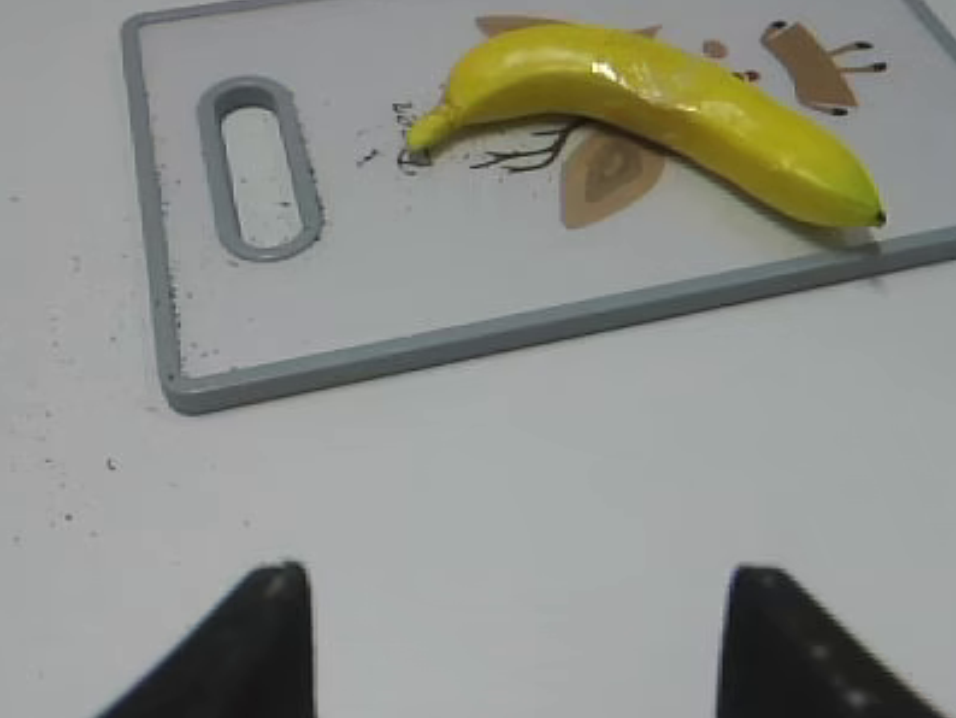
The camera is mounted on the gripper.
> Give the coordinates of the plastic banana relative to where the fingertips meet when the gripper is closed, in centimeters, camera axes x forward, y left, z up.
(34.8, -6.3, 12.1)
